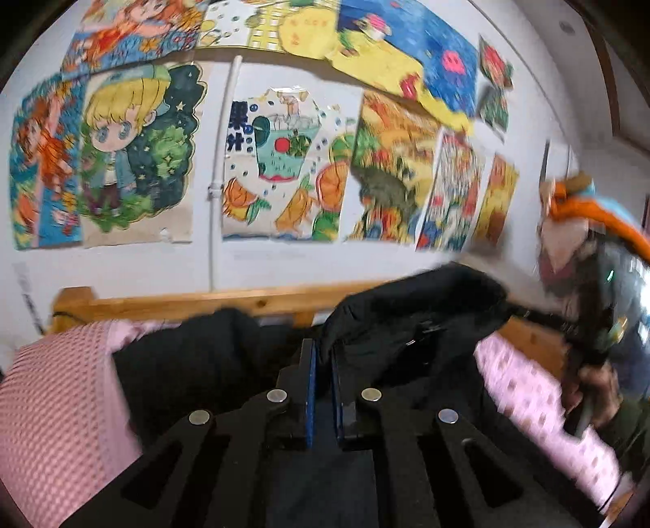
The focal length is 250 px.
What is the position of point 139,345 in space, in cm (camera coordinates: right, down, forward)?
(-13.9, 4.9, 15.0)

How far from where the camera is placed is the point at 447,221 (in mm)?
708

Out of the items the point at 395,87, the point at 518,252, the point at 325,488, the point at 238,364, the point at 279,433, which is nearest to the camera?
the point at 279,433

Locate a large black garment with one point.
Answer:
(406, 324)

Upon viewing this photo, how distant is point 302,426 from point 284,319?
500mm

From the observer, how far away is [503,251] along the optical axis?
974 millimetres

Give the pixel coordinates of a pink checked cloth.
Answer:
(48, 398)

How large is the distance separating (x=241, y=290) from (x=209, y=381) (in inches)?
14.50

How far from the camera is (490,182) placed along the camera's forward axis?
2.327ft

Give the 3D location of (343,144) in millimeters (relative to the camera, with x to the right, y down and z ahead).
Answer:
(45, -284, 465)

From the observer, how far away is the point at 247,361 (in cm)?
17.9

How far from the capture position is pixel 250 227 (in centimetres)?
48.4

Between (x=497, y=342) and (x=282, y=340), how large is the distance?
543 millimetres

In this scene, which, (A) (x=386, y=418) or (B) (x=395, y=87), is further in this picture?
(B) (x=395, y=87)

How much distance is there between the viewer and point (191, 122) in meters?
0.33

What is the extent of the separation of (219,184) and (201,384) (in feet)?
1.25

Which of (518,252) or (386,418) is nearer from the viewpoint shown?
(386,418)

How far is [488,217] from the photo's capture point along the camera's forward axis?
796 millimetres

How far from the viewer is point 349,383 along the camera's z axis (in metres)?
0.08

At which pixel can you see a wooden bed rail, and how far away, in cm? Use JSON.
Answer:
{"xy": [183, 305], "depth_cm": 43.3}
